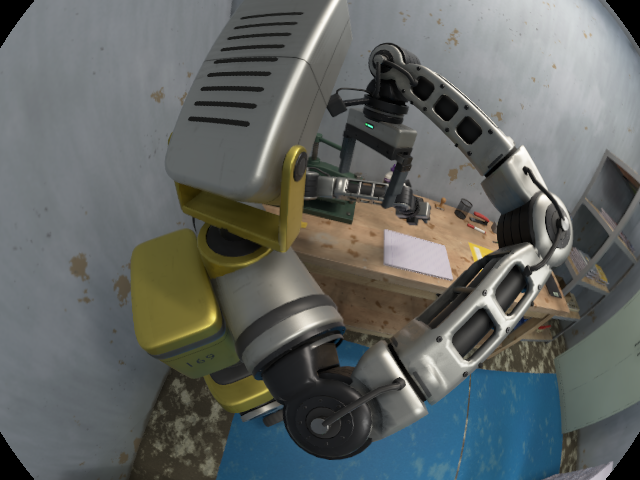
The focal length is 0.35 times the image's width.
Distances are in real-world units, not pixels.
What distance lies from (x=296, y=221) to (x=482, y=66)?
1.233 metres

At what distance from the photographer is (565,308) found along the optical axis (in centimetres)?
72.1

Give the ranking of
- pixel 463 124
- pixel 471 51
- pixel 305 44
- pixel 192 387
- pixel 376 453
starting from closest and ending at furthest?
pixel 305 44
pixel 463 124
pixel 471 51
pixel 376 453
pixel 192 387

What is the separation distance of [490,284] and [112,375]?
1.292 m

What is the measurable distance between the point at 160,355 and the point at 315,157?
86.7 centimetres

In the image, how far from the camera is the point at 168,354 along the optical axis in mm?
191

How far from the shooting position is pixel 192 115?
0.521 feet

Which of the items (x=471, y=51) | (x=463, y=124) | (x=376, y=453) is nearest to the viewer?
(x=463, y=124)

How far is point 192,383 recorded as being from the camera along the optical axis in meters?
1.028

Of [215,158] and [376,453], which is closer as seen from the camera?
[215,158]

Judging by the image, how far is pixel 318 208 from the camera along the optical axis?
0.953 meters

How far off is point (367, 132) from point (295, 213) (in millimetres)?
198

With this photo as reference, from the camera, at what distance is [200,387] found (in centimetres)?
102.4

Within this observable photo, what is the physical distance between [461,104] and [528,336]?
8.038 feet

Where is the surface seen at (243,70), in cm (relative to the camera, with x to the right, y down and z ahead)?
(-6.5, -14.4, 14.5)

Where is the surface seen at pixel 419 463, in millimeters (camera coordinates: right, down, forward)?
(613, 1377, 789)

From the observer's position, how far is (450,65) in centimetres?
71.0

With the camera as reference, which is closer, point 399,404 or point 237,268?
point 399,404

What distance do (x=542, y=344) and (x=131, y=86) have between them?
11.845 ft

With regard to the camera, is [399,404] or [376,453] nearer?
[399,404]

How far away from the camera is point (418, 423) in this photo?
99.9cm

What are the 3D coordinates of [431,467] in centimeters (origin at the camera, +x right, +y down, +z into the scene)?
(69.9, 142.7, 75.5)

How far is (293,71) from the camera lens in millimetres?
139
